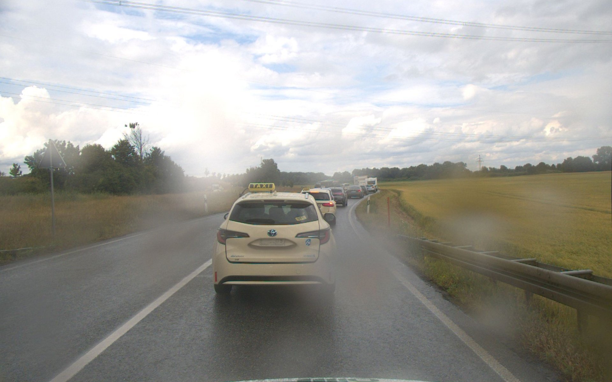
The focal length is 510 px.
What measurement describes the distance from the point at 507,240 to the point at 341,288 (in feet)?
37.6

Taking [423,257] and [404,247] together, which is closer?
[423,257]

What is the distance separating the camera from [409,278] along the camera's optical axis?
357 inches

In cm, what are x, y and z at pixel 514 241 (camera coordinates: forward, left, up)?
(1715, -677, -171)

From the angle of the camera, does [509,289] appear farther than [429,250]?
No

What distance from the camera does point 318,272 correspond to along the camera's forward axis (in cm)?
647

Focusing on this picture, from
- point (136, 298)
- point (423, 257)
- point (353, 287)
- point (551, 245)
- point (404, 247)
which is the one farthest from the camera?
point (551, 245)

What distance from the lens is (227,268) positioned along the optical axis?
6498 mm

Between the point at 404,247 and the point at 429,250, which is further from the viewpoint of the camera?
the point at 404,247

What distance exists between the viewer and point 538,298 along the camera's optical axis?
674 centimetres

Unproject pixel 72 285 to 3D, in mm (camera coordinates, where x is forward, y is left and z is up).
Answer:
(8212, 3809, -1488)

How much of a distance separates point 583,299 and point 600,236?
57.5 feet

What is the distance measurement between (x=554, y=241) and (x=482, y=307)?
1345 centimetres

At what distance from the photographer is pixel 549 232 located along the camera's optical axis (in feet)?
70.7

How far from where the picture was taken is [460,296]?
7.13 metres

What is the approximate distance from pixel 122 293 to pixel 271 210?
255 cm

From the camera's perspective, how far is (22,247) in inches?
545

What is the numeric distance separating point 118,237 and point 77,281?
7.77 m

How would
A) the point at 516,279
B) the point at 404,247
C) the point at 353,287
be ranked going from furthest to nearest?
the point at 404,247
the point at 353,287
the point at 516,279

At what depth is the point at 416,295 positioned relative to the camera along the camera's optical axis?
7.44 meters

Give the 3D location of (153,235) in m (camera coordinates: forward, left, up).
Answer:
(16.82, 5.13, -1.48)

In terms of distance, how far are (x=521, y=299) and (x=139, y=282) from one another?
19.1 feet

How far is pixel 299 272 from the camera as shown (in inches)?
255
